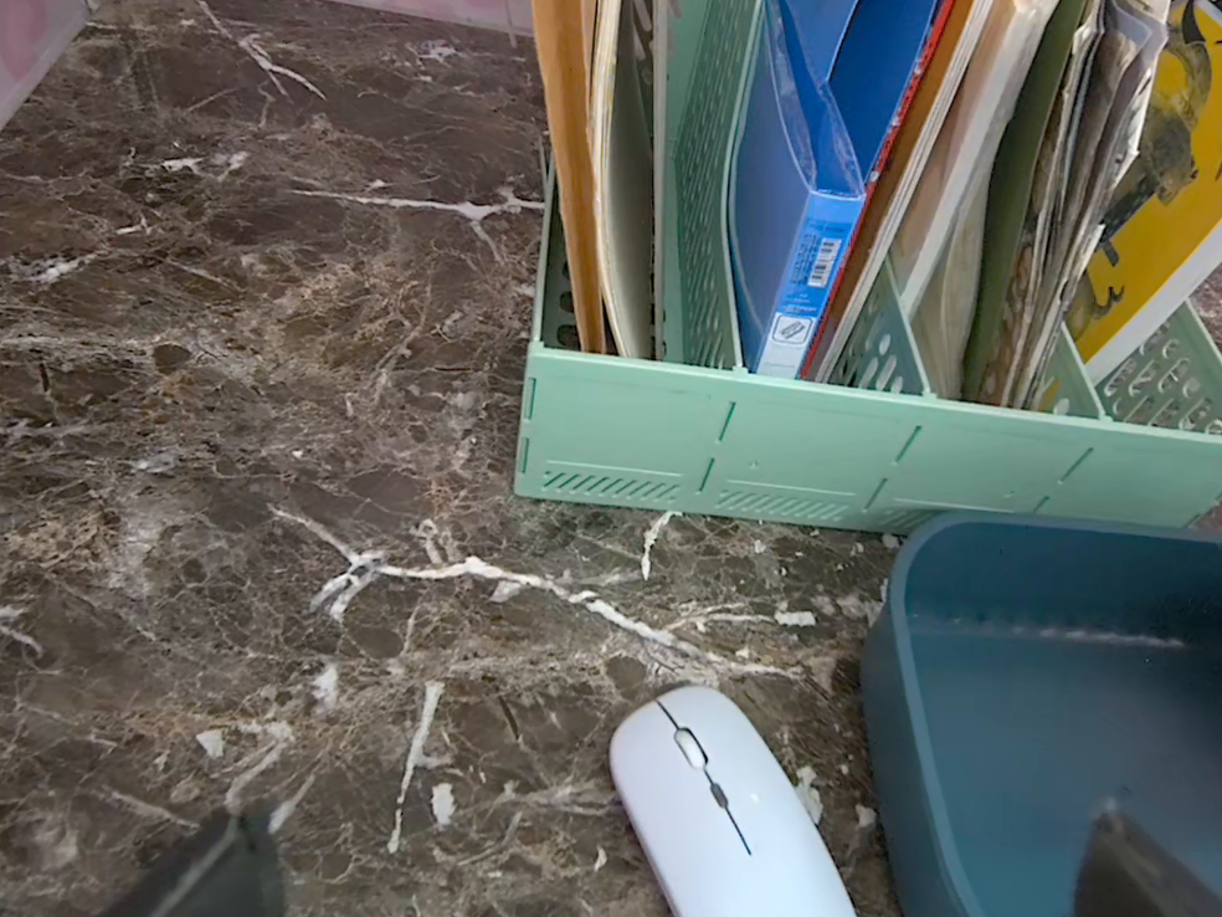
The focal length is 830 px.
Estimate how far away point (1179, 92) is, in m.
0.392
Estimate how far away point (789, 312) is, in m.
0.315
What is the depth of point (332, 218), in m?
0.467
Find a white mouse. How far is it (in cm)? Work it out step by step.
Position in the image: (724, 828)
Opposite edges: (669, 902), (817, 833)
Apparent span = √((817 − 669)² + (902 − 833)²) = 163 px
Real span ≈ 5.5 cm
Distance from the camera = focal length × real span / apparent span = 830 × 5.5 / 163 = 28.0 cm
